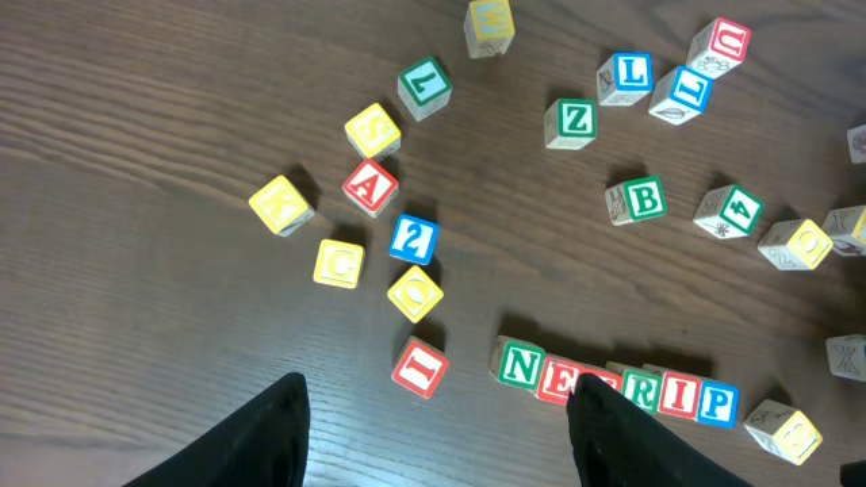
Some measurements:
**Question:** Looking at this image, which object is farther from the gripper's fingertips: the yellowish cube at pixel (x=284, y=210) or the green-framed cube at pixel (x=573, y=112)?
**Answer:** the green-framed cube

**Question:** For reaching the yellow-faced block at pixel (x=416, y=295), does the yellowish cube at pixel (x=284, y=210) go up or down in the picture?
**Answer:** down

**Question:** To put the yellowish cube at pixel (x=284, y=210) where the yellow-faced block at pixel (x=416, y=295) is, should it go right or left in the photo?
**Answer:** right

